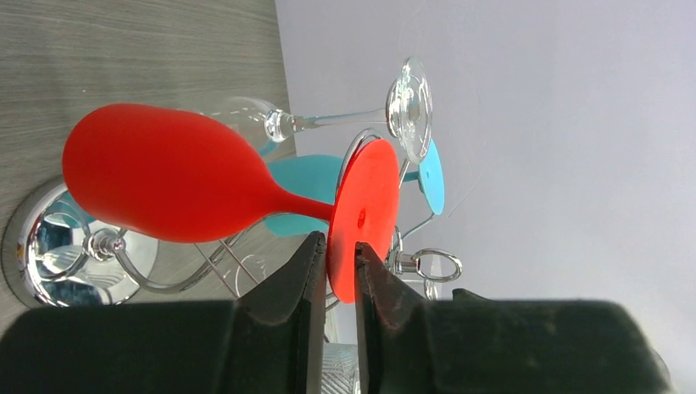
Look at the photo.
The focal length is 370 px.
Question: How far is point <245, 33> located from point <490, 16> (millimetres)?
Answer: 426 mm

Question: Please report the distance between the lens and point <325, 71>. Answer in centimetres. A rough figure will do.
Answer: 76 cm

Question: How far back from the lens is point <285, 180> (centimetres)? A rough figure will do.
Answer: 35 cm

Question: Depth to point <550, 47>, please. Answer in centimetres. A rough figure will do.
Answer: 62 cm

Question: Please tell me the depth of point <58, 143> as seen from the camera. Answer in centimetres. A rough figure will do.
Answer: 35 cm

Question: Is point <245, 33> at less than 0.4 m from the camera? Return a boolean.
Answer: false

